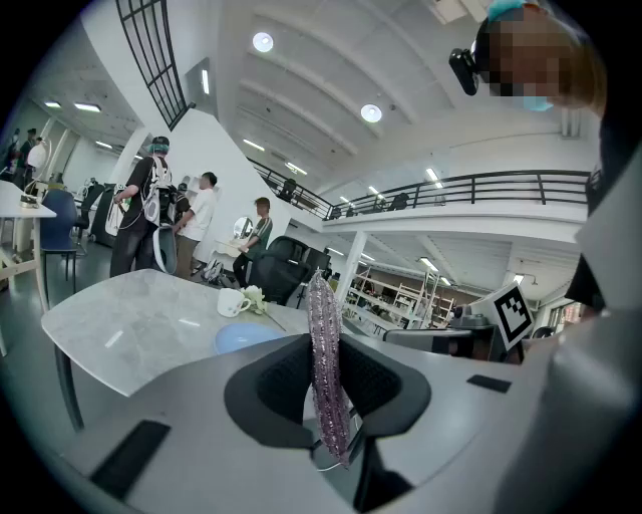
I want to know how far the spot at pixel (357, 214) is from the camera. Answer: approx. 4.60 m
Which is the closer of the two, the spot at pixel (425, 242) or the spot at pixel (303, 205)? Answer: the spot at pixel (425, 242)
Q: distance between the spot at pixel (303, 205) and the spot at pixel (430, 310)? Answer: approx. 5.04 m
How far into the scene is the spot at pixel (325, 228), counting from the camera? Answer: approx. 5.35 m
Answer this for the image: the spot at pixel (408, 129) closer to the camera than the spot at pixel (418, 300)? True or false? Answer: false
